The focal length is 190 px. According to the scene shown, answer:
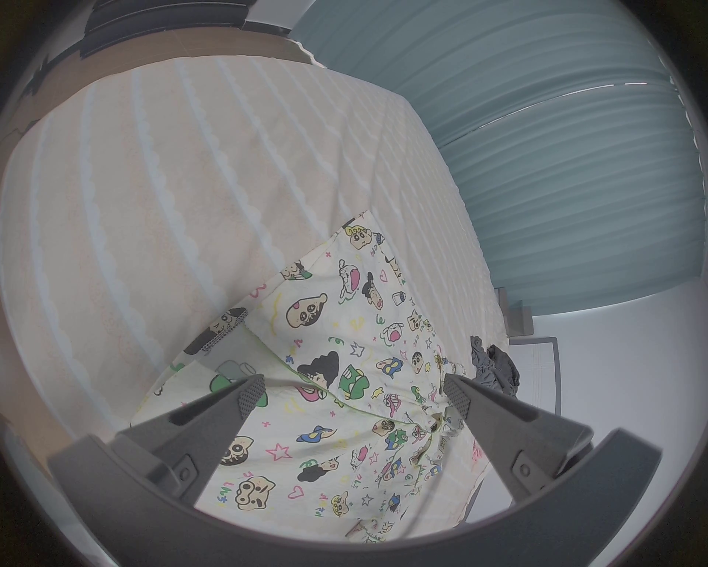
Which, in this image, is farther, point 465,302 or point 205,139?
point 465,302

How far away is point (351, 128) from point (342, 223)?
10.75 inches

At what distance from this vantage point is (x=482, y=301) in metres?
0.84

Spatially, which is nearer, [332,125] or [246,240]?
[246,240]

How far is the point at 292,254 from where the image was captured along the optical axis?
224mm

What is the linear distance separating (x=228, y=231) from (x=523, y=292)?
7.000ft

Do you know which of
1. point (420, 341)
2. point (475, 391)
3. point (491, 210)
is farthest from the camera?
point (491, 210)

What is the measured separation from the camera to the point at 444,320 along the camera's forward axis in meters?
0.49

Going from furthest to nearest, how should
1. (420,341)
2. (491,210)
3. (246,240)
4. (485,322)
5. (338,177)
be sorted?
(491,210) → (485,322) → (420,341) → (338,177) → (246,240)

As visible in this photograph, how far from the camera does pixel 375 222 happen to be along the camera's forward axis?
1.112ft

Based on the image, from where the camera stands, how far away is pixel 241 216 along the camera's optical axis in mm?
188

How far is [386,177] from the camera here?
0.41m

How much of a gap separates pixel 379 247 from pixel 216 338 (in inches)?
10.83

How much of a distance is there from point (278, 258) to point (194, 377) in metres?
0.15

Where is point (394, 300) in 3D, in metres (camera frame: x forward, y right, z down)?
(0.339, 0.073, 0.030)

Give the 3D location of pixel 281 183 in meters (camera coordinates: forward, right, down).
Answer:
(0.228, -0.097, -0.133)

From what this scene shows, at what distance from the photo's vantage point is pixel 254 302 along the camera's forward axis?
182mm

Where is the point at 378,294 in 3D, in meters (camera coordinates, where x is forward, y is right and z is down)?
(0.310, 0.041, 0.017)

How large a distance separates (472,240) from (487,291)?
31.2 centimetres

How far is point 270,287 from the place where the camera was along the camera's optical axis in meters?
0.20

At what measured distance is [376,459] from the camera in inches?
9.55

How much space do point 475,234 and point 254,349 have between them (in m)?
1.25
